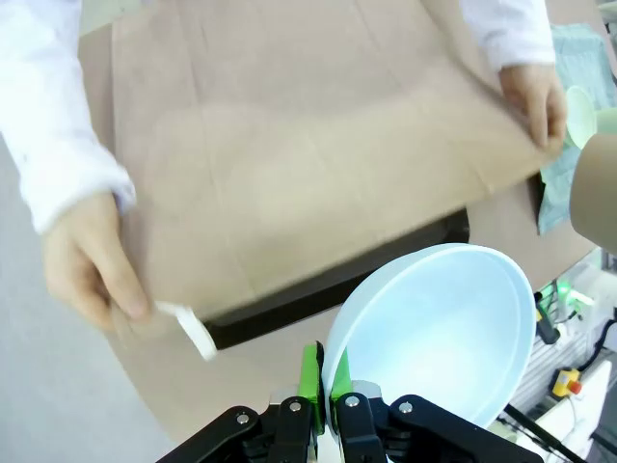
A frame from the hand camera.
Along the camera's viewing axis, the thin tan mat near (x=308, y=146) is 0.38 m out.
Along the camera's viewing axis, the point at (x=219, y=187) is 0.36 m out.
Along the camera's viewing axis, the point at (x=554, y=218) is 0.53 m out.
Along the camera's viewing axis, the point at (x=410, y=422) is 0.09 m out.
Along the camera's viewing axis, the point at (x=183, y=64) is 0.36 m out.
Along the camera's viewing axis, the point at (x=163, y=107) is 0.36 m out.
